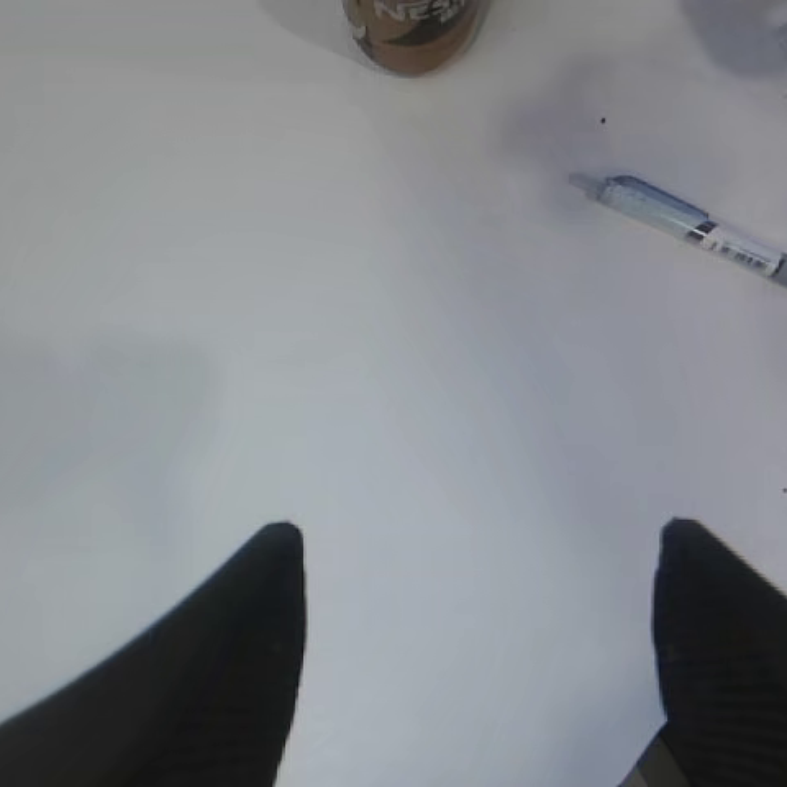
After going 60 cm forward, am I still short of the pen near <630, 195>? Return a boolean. False
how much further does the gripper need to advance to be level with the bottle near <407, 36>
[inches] Approximately 9.6 in
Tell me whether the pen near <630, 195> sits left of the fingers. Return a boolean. False
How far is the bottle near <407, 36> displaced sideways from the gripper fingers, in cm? Left: 2.7 cm
